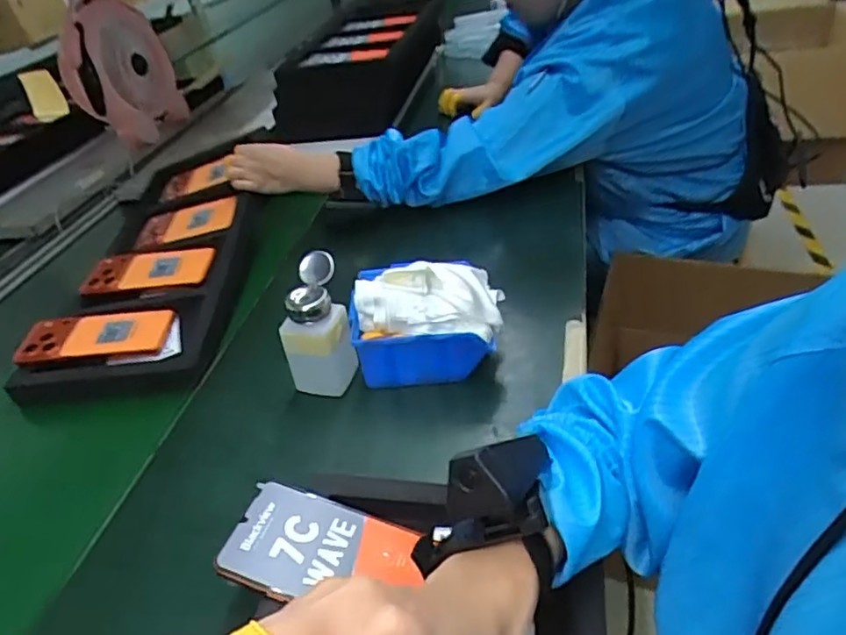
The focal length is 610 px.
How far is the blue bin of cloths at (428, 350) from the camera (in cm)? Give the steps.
Endpoints: (349, 299), (494, 351)
Actual size ≈ 15.4 cm
Size in the image = sqrt((494 - 349)^2 + (351 - 299)^2) = 154 px
Depth = focal length * actual size / size in the image = 610 * 15.4 / 154 = 61.0 cm
